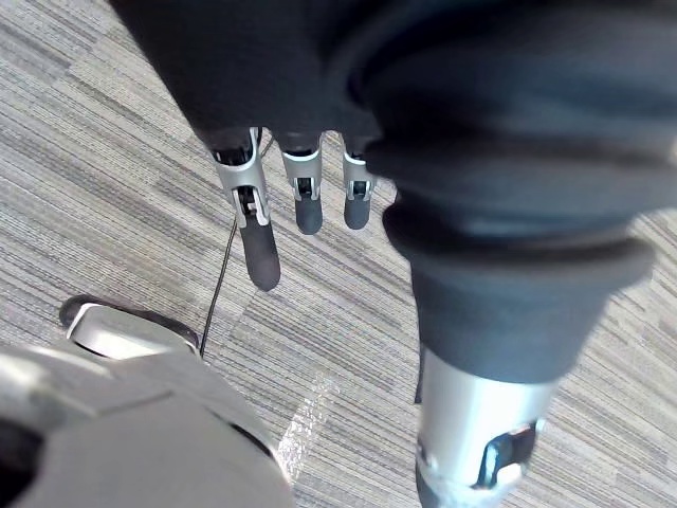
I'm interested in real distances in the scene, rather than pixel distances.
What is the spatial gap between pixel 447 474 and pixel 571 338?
0.043 metres

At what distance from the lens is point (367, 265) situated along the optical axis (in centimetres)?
64.9

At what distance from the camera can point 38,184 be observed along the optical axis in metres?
0.502

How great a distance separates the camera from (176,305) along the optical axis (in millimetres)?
537

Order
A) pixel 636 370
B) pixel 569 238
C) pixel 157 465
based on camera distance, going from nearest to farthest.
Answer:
pixel 569 238, pixel 157 465, pixel 636 370

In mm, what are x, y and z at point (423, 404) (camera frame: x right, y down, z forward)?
(19, 36, 82)

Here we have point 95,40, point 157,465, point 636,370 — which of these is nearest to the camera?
point 157,465

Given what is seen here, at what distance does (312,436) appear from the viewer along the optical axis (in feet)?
1.900

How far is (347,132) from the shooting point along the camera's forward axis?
8.0 centimetres

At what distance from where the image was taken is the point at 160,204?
1.797ft

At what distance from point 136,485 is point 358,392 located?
54.1cm

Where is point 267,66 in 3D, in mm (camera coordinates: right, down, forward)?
(-16, -41, 66)

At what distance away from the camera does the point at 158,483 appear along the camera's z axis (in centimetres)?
11.2

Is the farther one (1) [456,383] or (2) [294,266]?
(2) [294,266]

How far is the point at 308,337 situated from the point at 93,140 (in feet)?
1.608

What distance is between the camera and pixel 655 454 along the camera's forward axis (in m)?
0.826

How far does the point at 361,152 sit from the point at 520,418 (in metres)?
0.121

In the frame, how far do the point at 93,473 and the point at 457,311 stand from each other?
12.4cm

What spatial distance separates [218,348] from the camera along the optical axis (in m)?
0.551

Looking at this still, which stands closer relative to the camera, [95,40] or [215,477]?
[215,477]

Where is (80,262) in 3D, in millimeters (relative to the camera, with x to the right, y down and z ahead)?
(-417, -4, 505)

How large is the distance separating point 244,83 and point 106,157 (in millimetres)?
612

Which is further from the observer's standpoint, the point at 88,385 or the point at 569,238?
the point at 88,385
